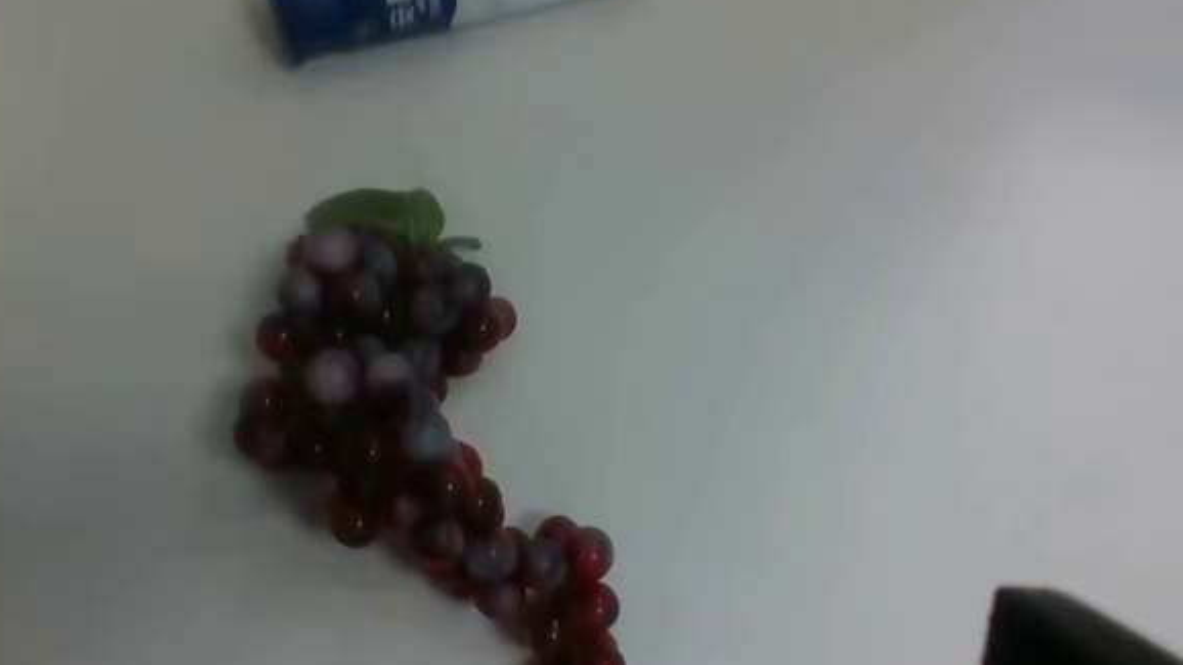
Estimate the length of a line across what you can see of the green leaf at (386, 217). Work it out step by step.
Actual size ≈ 5.6 cm
Edges: (308, 217), (443, 217)
Size in pixels = 443 - 308 = 135 px
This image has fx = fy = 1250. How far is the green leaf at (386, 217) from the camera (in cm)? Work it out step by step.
Distance from the camera = focal length × actual size / size in pixels = 1250 × 5.6 / 135 = 51.9 cm
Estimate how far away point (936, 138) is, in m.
0.555
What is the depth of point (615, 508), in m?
0.483
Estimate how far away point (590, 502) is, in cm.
48.3
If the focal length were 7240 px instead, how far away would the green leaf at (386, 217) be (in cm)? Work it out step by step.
Distance from the camera = focal length × actual size / size in pixels = 7240 × 5.6 / 135 = 300.3 cm
